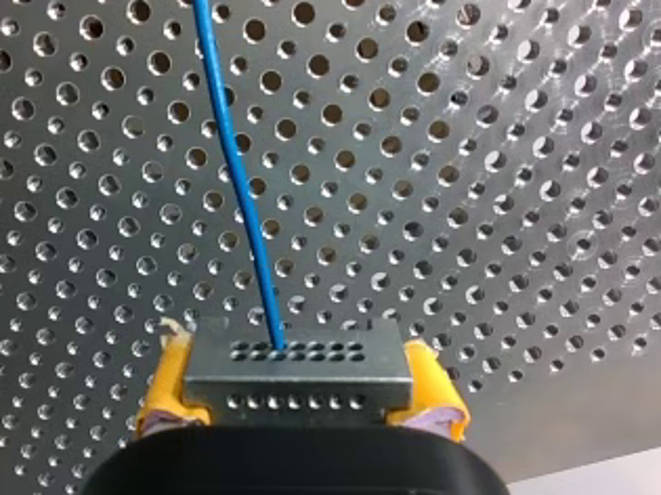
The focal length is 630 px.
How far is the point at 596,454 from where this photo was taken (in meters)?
0.34

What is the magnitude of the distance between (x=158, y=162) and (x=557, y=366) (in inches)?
8.43

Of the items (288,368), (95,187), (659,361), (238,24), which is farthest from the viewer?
(659,361)

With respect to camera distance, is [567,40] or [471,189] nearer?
[567,40]

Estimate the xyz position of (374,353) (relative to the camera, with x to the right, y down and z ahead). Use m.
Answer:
(0.008, 0.019, 0.116)

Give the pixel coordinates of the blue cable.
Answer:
[236,152]

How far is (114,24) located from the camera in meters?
0.24

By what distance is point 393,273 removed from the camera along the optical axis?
0.29m

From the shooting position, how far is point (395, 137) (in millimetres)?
269

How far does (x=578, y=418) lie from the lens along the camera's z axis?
329 millimetres

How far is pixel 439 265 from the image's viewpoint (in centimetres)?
29.2

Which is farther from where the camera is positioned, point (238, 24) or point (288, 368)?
point (238, 24)

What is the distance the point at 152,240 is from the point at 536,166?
17.0 centimetres

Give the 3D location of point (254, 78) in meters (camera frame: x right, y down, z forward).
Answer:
(-0.030, -0.068, 0.255)

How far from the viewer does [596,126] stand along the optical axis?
0.28 m

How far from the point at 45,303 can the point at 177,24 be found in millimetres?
141

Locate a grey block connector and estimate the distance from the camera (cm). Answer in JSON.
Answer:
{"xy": [301, 374], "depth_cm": 10.9}

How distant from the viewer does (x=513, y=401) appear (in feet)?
1.06

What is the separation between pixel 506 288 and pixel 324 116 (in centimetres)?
11.6
